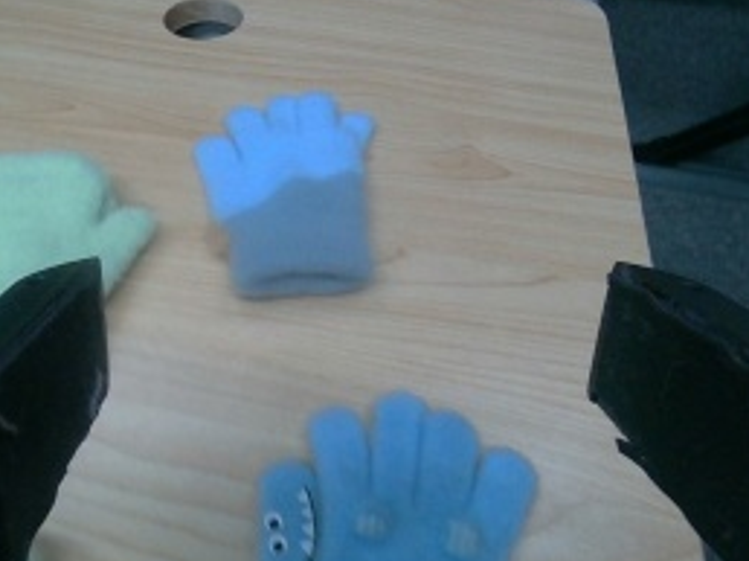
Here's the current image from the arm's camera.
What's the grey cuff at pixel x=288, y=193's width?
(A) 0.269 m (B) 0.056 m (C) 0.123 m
B
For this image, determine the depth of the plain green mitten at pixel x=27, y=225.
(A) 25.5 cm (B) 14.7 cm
A
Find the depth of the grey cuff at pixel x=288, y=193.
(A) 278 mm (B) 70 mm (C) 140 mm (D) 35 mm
A
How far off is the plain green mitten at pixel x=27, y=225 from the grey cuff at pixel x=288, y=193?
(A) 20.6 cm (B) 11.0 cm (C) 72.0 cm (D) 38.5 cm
B
